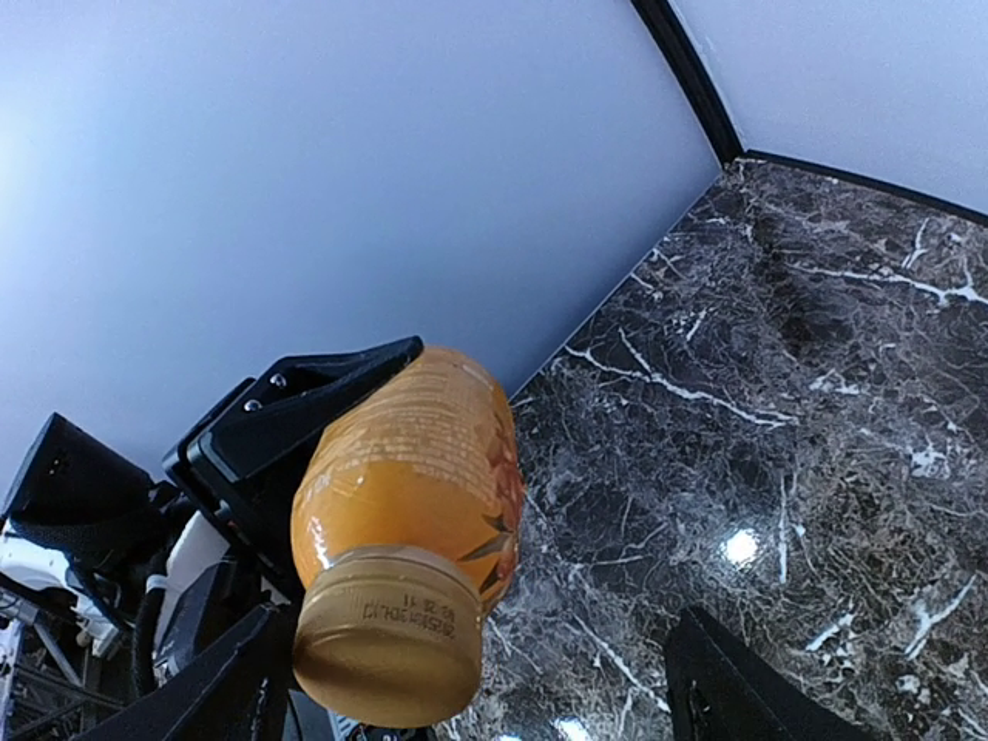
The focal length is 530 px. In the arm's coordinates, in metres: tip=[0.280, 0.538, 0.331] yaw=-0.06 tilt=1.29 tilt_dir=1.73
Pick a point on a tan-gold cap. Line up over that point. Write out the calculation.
Tan-gold cap: pixel (389, 621)
Spot straight below the gripper: (481, 640)
Offset right in the picture: about -0.011 m
Offset up in the picture: about 0.002 m
Picture right, in the arm's axes = (cos(yaw), sin(yaw)) = (cos(-0.06), sin(-0.06)) = (0.998, -0.060)
Picture up, in the arm's axes = (-sin(yaw), cos(yaw)) = (0.060, 0.998)
Move = offset right * picture right + offset up * picture up = -0.011 * (0.998, -0.060) + 0.002 * (0.060, 0.998) = (-0.011, 0.003) m
New position = tip + move = (0.280, 0.538) + (-0.011, 0.003) = (0.269, 0.541) m
Distance to move = sqrt((-0.011)^2 + 0.003^2) = 0.011 m
Lined up already (within 0.02 m)? 0.011 < 0.02, so yes
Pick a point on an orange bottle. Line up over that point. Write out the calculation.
Orange bottle: pixel (406, 513)
Spot straight below the gripper: (481, 640)
Offset right in the picture: about -0.016 m
Offset up in the picture: about 0.030 m
Picture right, in the arm's axes = (cos(yaw), sin(yaw)) = (cos(-0.06), sin(-0.06)) = (0.998, -0.060)
Picture up, in the arm's axes = (-sin(yaw), cos(yaw)) = (0.060, 0.998)
Move = offset right * picture right + offset up * picture up = -0.016 * (0.998, -0.060) + 0.030 * (0.060, 0.998) = (-0.014, 0.031) m
New position = tip + move = (0.280, 0.538) + (-0.014, 0.031) = (0.266, 0.569) m
Distance to move = sqrt((-0.014)^2 + 0.031^2) = 0.034 m
Lined up already (within 0.02 m)? 0.034 >= 0.02, so no
